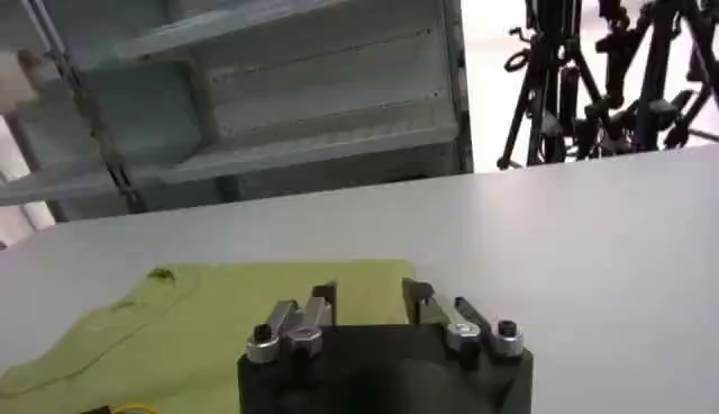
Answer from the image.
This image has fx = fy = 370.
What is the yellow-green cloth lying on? The white table
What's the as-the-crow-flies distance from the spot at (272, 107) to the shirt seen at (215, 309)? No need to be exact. 1146mm.
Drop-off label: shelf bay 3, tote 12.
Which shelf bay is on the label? The label says shelf bay 3.
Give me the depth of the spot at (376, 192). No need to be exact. 490mm.
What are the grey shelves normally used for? Storing things
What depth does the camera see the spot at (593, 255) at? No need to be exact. 287mm.
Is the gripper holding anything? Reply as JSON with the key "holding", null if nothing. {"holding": null}
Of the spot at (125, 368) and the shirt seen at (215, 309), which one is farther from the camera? The shirt seen at (215, 309).
